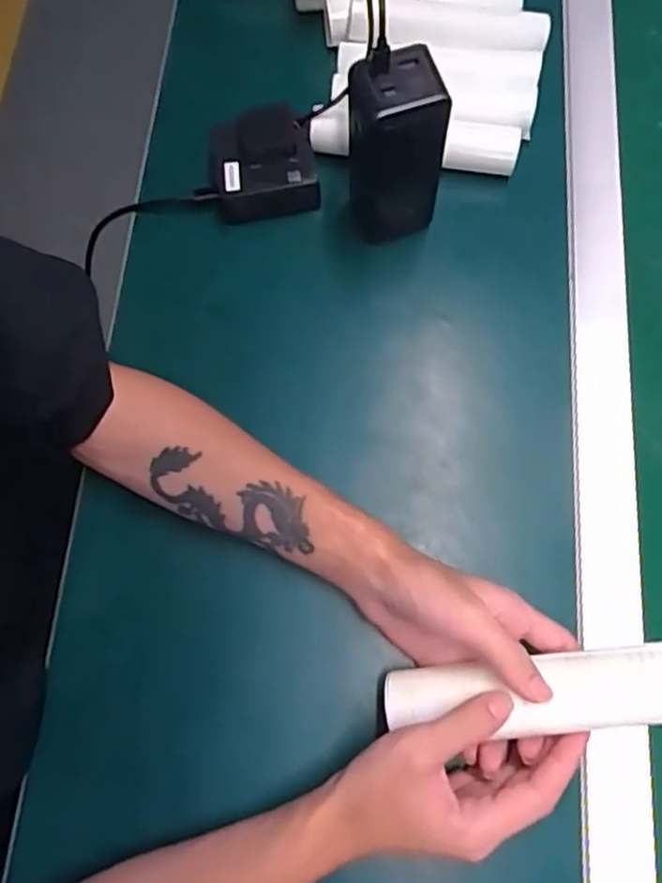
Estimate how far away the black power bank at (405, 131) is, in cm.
46.9
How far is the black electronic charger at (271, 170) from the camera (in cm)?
52.5
